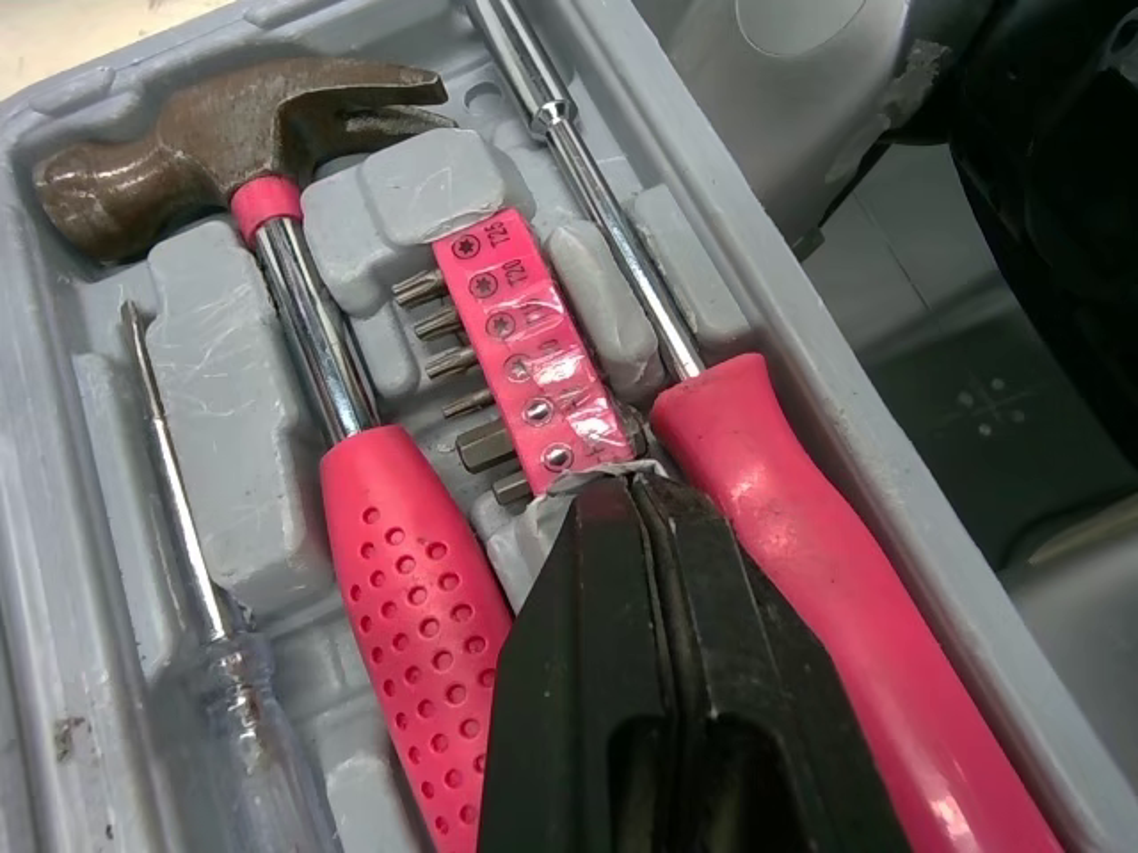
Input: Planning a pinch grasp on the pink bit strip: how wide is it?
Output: 1.6 centimetres.
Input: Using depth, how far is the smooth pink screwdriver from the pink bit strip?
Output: 4.7 centimetres.
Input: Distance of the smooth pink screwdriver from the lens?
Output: 9.4 centimetres.
